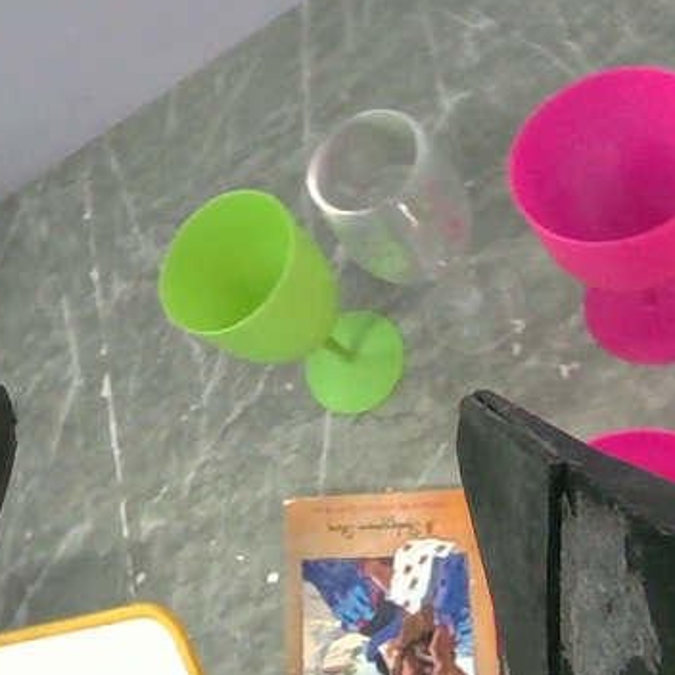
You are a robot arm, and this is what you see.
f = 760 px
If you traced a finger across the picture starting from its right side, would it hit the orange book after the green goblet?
no
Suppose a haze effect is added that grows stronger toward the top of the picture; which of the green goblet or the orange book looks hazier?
the green goblet
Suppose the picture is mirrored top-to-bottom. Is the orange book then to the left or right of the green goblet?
right
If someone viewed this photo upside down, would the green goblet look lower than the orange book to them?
yes
